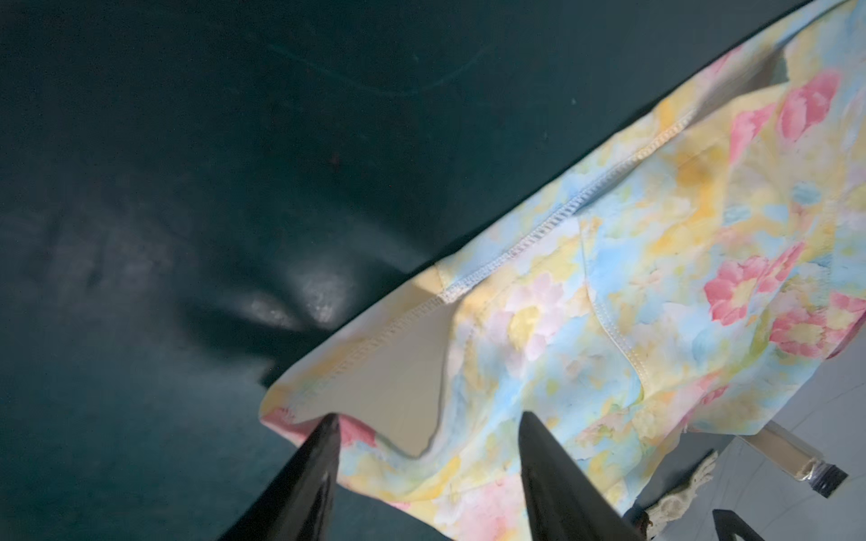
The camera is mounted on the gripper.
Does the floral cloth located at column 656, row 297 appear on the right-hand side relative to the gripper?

Yes

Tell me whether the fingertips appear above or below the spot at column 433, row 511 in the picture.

The fingertips appear above the spot at column 433, row 511 in the picture.

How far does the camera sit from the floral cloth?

16.7 cm from the camera.

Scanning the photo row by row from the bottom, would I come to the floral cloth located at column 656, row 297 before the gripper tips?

No.

